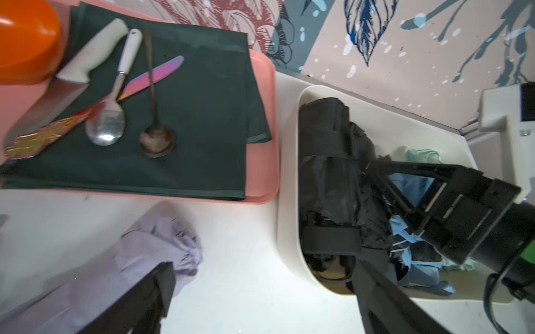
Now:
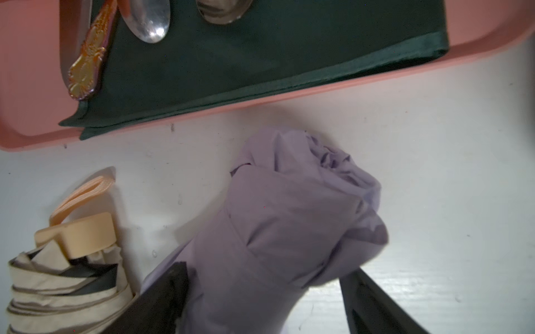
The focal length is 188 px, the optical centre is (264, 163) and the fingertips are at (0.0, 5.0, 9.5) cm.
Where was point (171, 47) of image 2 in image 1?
[111, 151]
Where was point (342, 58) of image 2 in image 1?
[204, 188]
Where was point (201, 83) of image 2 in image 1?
[122, 177]
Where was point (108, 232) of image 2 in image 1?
out of view
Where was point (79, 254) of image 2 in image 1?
out of view
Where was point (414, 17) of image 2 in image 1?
[235, 181]
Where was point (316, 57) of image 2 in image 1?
[192, 184]
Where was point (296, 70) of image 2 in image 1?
[181, 187]
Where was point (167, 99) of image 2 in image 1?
[92, 179]
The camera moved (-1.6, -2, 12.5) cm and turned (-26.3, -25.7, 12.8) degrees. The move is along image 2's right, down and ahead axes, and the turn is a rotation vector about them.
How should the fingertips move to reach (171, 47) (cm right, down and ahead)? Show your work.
Same point in image 1: (111, 151)
Lens distortion: small, but non-square pixels can throw off triangulation
Estimated depth ≈ 13.0 cm
Right of the camera ≈ -6.4 cm
Down from the camera ≈ -7.5 cm
Offset = (right, down, depth) - fingertips = (-6.4, -7.5, 13.0) - (0.0, 5.0, 9.5) = (-6.4, -12.5, 3.5) cm
Between the fingers? no
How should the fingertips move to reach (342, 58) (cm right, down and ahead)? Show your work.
Same point in image 1: (204, 188)
Lens distortion: small
Corrected for the turn = (204, 188) rotated by (26.3, 25.7, -12.8) degrees = (288, 102)
Shift in x = 288 - 342 = -54 px
Pixels from centre = 288 - 264 = 24 px
Depth = (focal length · move right - pixels from centre · move ahead) / shift = (188 · (-1.6) - 24 · 12.5) / (-54) = (-300.8 - 300) / (-54) = -600.8 / (-54) = 11.1 cm
Right of the camera ≈ 4.7 cm
Down from the camera ≈ -5.8 cm
Offset = (right, down, depth) - fingertips = (4.7, -5.8, 11.1) - (0.0, 5.0, 9.5) = (4.7, -10.8, 1.6) cm
Between the fingers? no
